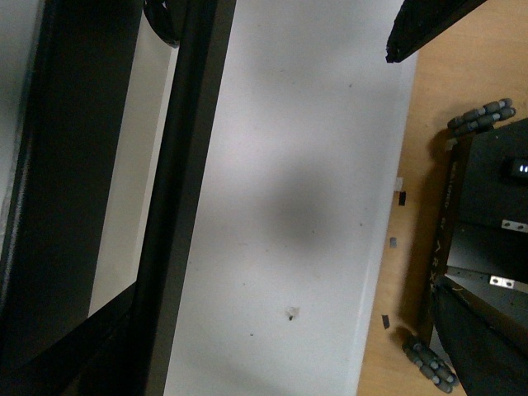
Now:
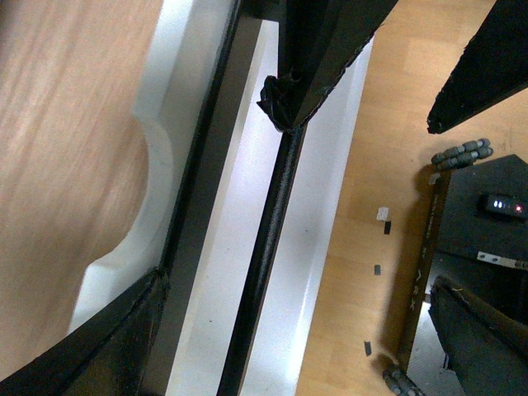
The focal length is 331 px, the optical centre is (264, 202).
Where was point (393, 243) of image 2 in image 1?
[408, 214]
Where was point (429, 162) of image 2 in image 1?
[445, 127]
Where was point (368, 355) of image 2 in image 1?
[386, 328]
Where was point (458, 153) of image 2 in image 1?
[478, 116]
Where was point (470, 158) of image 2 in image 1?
[491, 121]
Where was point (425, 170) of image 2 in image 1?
[440, 135]
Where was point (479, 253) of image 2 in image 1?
[504, 221]
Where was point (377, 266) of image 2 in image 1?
[393, 239]
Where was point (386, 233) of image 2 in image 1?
[401, 204]
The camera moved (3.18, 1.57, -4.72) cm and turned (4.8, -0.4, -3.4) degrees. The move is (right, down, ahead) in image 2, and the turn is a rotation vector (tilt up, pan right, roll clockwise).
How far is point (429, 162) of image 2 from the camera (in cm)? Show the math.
Same point in image 1: (445, 127)
Lens distortion: small
Without the rotation = (445, 127) rotated by (-4.8, 0.4, 3.4) degrees = (449, 166)
Disparity in x = 449 − 429 = 20 px
Pixels from centre = 449 − 264 = 185 px
Depth = (focal length × move right − pixels from centre × move ahead) / disparity = (331 × 3.18 − 185 × (-4.72)) / 20 = (1052.58 − (-873.2)) / 20 = 1925.78 / 20 = 96.3 cm
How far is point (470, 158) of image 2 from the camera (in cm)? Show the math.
Same point in image 1: (491, 121)
Lens distortion: small
Without the rotation = (491, 121) rotated by (-4.8, 0.4, 3.4) degrees = (495, 163)
Disparity in x = 495 − 470 = 25 px
Pixels from centre = 495 − 264 = 231 px
Depth = (focal length × move right − pixels from centre × move ahead) / disparity = (331 × 3.18 − 231 × (-4.72)) / 25 = (1052.58 − (-1090.32)) / 25 = 2142.9 / 25 = 85.7 cm
